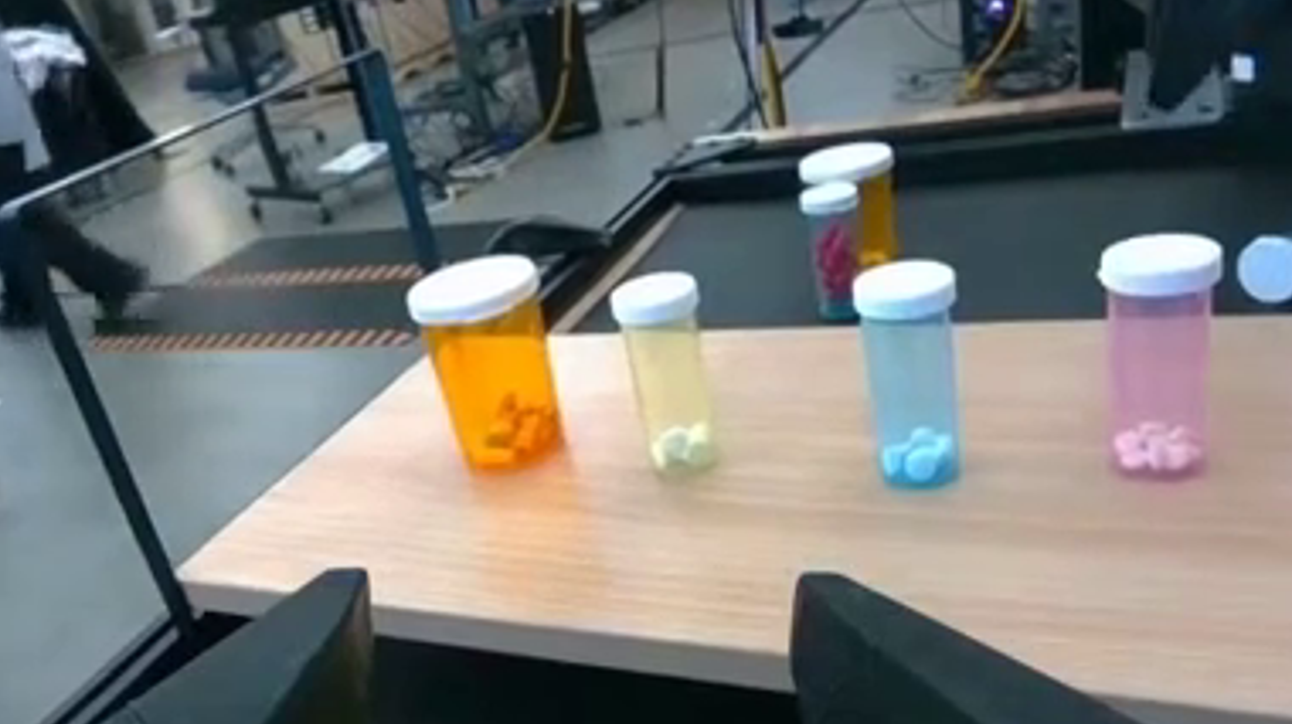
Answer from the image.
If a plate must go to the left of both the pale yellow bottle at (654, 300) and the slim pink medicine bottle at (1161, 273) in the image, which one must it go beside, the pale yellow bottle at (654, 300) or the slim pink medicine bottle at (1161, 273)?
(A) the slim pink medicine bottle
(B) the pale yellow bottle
B
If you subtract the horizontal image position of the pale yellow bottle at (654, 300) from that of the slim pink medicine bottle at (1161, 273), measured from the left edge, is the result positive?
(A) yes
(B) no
A
